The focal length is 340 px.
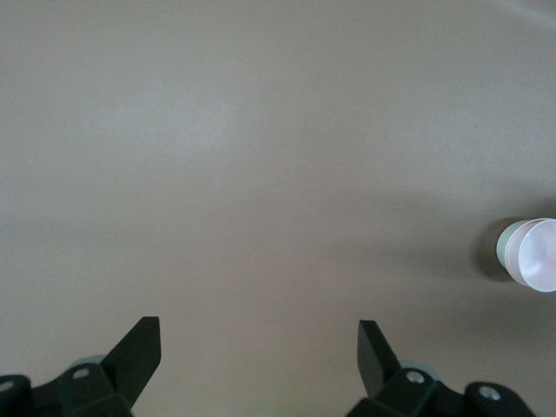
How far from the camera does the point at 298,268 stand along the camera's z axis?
62.0 centimetres

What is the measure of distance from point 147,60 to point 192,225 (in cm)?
29.9

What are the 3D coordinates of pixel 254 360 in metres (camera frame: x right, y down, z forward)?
(-0.051, 0.288, 0.649)

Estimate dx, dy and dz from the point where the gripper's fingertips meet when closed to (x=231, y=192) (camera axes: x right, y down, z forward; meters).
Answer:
(-0.078, -0.098, 0.442)

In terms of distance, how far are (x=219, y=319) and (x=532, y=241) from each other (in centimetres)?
56.8

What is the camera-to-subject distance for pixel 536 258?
0.563 metres

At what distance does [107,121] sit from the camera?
0.599m

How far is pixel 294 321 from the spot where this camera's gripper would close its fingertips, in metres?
0.492

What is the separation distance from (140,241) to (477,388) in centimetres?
61.7

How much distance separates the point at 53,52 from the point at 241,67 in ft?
1.098

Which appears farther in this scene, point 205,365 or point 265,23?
point 205,365

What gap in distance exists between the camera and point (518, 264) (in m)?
0.550

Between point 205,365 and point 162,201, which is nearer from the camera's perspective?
point 162,201

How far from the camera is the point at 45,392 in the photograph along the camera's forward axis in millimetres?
105

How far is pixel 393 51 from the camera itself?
1.840 ft

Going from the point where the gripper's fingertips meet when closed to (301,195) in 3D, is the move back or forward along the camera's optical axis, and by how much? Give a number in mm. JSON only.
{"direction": "forward", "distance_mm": 437}

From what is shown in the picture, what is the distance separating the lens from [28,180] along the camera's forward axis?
621 millimetres

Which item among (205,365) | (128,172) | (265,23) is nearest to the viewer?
(265,23)

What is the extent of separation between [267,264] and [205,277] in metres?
0.119

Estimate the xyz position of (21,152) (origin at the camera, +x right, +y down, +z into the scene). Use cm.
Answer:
(-47.8, -11.0, 61.4)

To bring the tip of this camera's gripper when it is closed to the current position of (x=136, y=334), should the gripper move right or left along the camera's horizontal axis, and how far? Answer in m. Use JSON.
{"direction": "left", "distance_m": 0.047}

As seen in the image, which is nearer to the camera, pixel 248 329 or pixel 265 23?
pixel 265 23

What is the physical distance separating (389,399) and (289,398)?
639mm

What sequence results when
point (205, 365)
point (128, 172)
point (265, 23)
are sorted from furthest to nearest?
point (205, 365)
point (128, 172)
point (265, 23)

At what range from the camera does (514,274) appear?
0.561m

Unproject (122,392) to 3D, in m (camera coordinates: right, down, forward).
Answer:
(-0.056, 0.064, 0.119)

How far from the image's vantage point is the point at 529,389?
627mm
